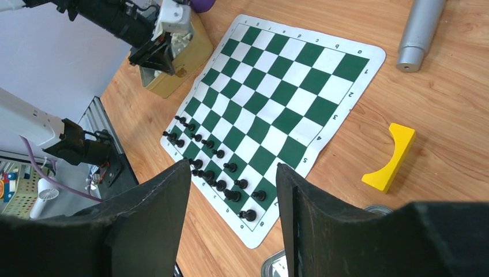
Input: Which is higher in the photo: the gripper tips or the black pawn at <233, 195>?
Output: The gripper tips
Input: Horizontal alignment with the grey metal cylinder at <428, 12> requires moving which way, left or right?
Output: Right
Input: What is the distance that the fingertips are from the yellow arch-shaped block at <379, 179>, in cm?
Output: ~19.8cm
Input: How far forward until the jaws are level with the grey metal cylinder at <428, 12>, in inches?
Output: ~8.4in
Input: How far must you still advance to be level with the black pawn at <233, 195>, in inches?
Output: ~3.7in
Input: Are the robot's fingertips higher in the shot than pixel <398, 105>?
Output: No
